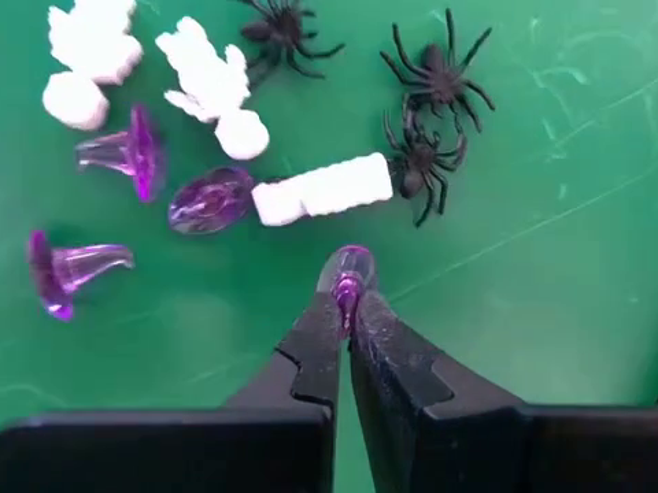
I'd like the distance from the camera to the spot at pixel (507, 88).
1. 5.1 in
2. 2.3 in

1

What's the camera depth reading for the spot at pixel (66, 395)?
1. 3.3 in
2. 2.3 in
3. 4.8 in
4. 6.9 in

3

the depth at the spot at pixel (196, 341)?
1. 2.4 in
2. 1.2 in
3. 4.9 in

3

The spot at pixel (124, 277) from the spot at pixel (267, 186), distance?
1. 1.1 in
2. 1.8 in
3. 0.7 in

2

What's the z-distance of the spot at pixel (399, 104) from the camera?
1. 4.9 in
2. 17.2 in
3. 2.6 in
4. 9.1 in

1

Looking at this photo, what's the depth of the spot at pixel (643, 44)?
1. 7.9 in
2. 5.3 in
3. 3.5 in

2

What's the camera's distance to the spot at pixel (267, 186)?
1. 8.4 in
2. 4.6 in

2

